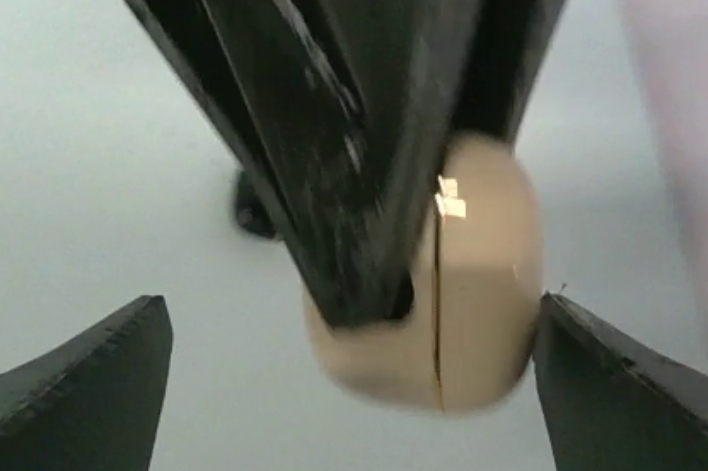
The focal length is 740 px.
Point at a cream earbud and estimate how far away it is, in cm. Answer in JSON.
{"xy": [441, 360], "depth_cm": 12.7}
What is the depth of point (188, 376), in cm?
40.9
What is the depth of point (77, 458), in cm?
10.0
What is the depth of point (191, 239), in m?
0.432
